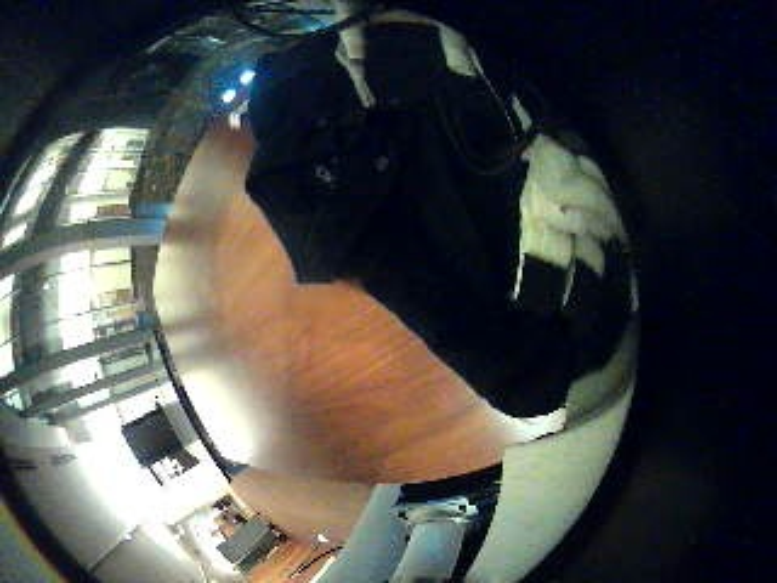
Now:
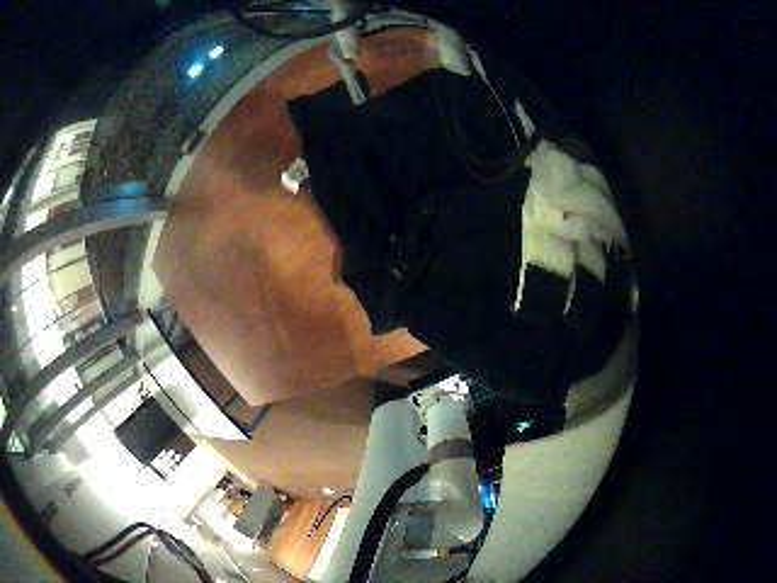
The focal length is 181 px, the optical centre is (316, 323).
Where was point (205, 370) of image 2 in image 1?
hidden
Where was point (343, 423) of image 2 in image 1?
[348, 480]
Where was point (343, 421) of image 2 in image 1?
[349, 478]
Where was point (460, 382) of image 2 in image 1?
[467, 504]
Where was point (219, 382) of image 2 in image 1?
hidden
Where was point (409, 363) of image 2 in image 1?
hidden
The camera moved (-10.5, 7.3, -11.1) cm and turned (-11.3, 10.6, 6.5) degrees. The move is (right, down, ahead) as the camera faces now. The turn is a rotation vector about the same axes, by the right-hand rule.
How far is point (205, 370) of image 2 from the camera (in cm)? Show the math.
Same point in image 1: hidden, so can't triangulate
Depth ≈ 227.6 cm
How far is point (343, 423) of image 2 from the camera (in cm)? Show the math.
Same point in image 1: (348, 480)
Lens distortion: too large to triangulate
Depth ≈ 161.5 cm
